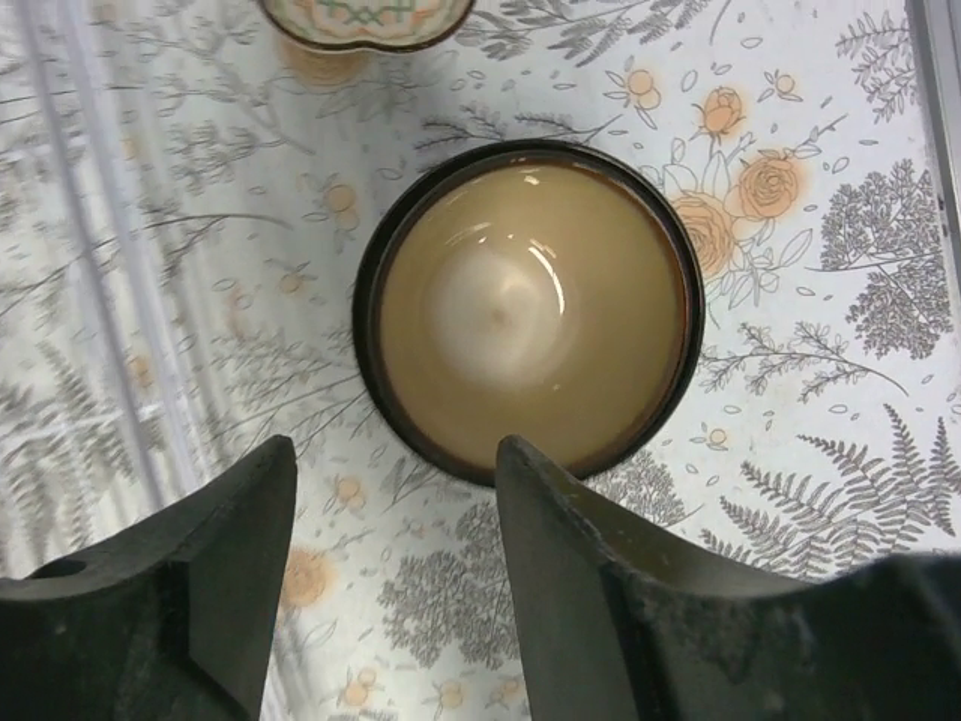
Operator: Is the dark brown bowl located at [509, 153] beyond where the jaws end up after a 20 cm advance along their pointing direction?
[A] No
[B] Yes
Robot: A
Operator: So if I just push forward from here, do I pass within 1.7 cm of the dark brown bowl located at [509, 153]?
[A] Yes
[B] No
Robot: B
